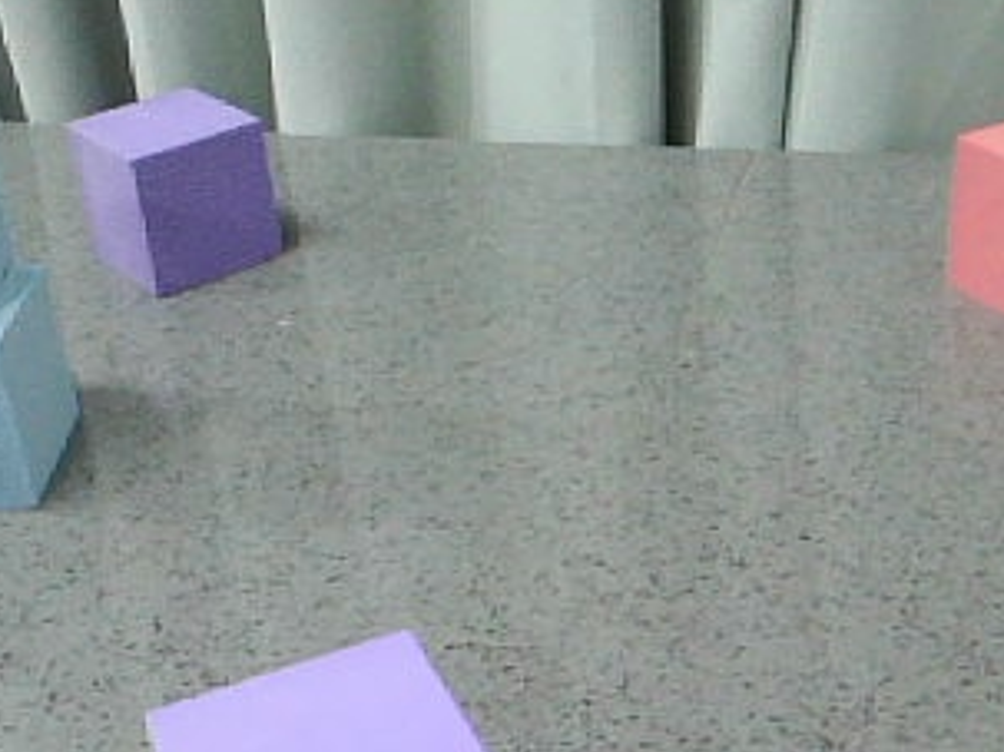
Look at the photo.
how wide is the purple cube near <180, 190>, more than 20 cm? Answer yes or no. no
